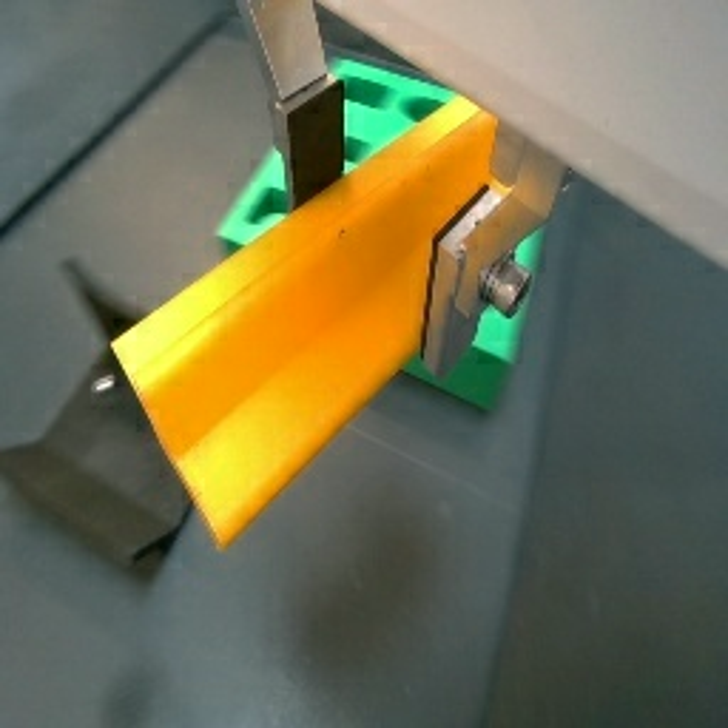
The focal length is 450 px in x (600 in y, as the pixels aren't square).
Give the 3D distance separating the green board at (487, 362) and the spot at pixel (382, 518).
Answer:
around 10.7 cm
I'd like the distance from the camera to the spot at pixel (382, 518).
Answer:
around 29.7 cm
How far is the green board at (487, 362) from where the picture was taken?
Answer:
around 30.4 cm
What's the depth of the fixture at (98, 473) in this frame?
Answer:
around 30.2 cm
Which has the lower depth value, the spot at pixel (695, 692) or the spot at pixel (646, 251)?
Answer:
the spot at pixel (695, 692)
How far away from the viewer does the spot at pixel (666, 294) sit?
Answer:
around 30.9 cm
